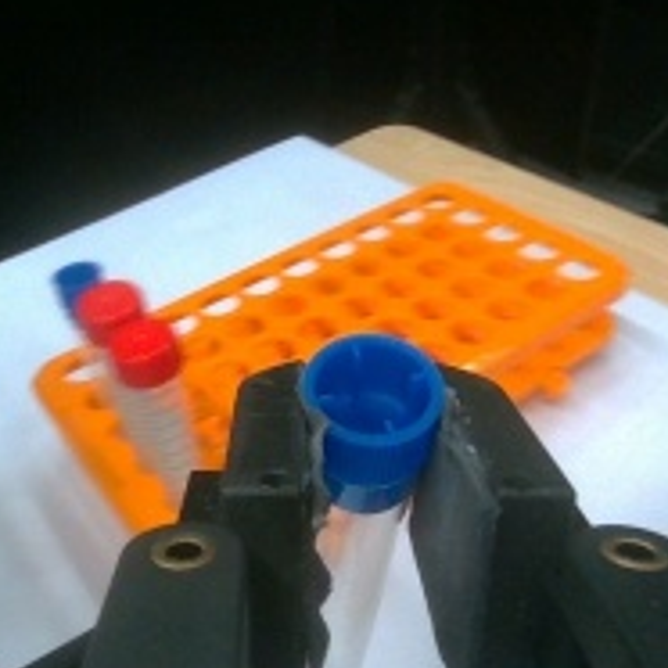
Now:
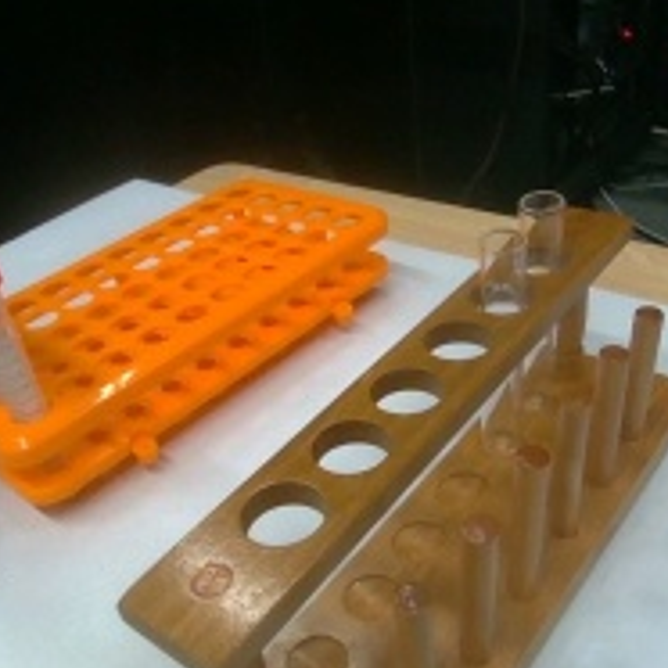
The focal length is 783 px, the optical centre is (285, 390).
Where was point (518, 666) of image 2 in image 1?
out of view
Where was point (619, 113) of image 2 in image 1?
out of view
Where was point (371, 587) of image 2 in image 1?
out of view
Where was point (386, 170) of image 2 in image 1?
[546, 117]
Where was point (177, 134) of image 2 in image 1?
[327, 52]
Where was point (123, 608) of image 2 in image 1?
out of view
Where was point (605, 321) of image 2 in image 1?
out of view
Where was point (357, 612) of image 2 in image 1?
out of view
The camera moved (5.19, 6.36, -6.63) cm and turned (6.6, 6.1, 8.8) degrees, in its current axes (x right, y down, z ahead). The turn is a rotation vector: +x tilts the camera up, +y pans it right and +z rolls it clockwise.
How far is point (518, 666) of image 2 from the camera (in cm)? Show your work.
Match in image 1: out of view, so can't triangulate
Estimated depth ≈ 23.9 cm
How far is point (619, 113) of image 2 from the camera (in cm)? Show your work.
Match in image 1: out of view, so can't triangulate
Estimated depth ≈ 186.1 cm
